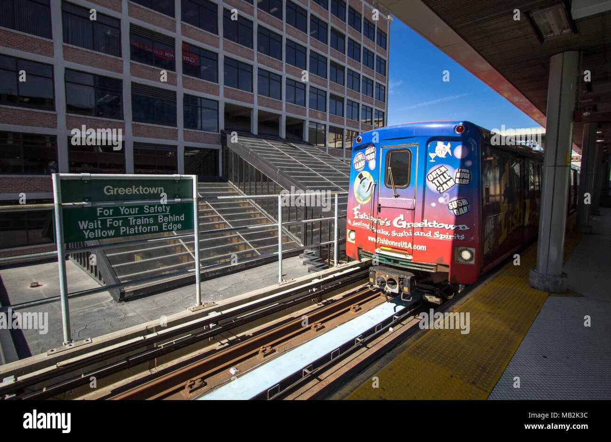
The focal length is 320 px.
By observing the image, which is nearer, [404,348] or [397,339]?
[404,348]

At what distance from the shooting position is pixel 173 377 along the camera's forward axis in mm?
3891

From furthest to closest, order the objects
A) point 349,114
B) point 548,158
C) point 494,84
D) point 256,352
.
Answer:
point 349,114 → point 494,84 → point 548,158 → point 256,352

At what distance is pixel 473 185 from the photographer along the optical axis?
494 centimetres

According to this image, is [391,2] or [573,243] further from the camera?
[573,243]

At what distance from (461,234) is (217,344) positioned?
4.09 m

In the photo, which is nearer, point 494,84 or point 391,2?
point 391,2

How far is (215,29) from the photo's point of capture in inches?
838

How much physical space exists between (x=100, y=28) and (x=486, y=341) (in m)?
21.1

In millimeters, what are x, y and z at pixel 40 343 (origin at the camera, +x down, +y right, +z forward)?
(1949, -4216, 5065)

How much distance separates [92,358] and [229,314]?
73.2 inches

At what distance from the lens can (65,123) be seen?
50.8 ft

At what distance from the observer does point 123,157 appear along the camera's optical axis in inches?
693

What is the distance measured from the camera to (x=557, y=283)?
5.79 metres

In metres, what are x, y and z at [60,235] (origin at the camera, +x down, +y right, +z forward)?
(0.16, -2.76, 3.58)

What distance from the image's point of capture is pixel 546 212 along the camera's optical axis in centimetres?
587

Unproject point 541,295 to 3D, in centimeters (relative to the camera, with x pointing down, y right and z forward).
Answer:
(132, 420, 567)

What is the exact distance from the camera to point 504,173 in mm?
6262

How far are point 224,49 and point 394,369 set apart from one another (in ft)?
77.6

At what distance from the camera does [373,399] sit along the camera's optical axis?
9.63 ft

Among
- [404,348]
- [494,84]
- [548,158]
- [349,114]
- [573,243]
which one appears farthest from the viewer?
[349,114]

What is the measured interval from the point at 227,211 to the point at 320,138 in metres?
19.6
